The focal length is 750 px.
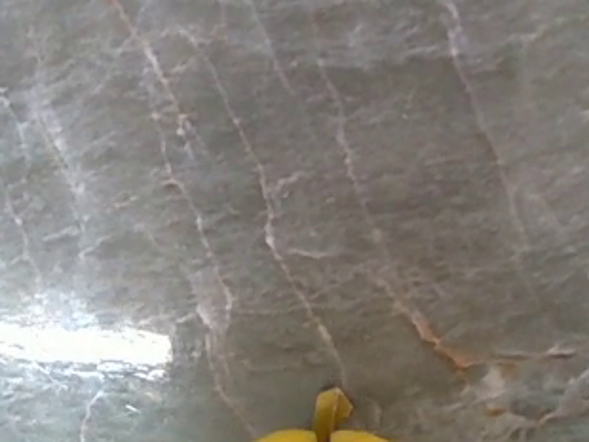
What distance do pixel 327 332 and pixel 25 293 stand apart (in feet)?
0.125

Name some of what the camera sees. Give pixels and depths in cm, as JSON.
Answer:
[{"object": "key", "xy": [331, 406], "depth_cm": 9.3}]

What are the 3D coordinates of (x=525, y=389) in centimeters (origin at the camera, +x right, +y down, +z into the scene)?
(2.8, 2.0, 9.0)

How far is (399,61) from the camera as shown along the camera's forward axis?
83mm

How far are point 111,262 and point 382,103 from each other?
38 mm

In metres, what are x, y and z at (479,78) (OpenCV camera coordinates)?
(0.021, -0.016, 0.082)

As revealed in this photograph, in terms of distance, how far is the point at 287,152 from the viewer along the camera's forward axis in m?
0.087

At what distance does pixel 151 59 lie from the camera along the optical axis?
86 millimetres

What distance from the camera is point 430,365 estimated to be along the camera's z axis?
0.297 ft

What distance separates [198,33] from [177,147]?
0.013m

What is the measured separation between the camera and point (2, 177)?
0.300ft

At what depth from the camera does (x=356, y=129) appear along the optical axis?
0.280 ft

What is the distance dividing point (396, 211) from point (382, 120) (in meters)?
0.011

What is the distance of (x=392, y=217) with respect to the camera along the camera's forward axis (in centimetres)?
8.7

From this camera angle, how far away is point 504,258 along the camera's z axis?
87 millimetres
